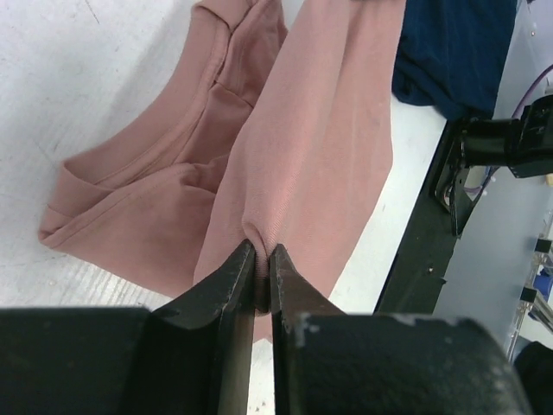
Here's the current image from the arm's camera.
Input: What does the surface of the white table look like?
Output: It is pale with faint greyish marks and streaks.
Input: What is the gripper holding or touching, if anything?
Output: A pink cloth.
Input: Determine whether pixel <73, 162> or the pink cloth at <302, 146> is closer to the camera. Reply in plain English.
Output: The closer one is the pink cloth at <302, 146>.
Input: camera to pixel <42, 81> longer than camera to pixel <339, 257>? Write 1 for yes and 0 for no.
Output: 0
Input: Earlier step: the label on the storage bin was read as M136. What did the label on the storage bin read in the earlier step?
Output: M136
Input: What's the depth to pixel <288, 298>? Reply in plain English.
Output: Approximately 85 millimeters.
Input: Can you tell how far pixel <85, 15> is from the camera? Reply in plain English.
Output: The camera is 191 millimeters from pixel <85, 15>.
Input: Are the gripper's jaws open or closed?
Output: The jaws are closed, with fabric pinched between their tips.
